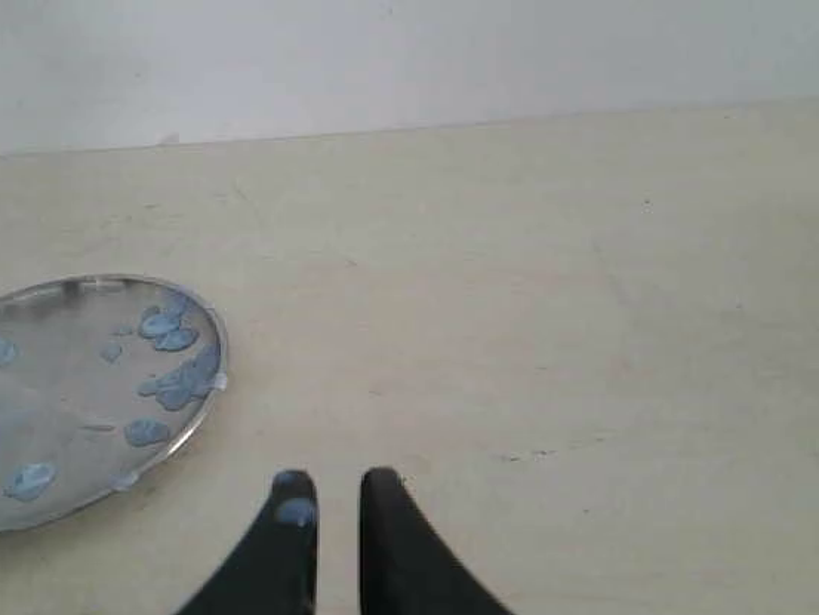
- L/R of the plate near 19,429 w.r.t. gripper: Left.
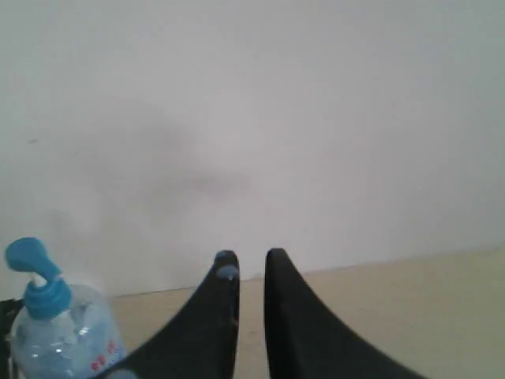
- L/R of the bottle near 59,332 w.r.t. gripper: Left.
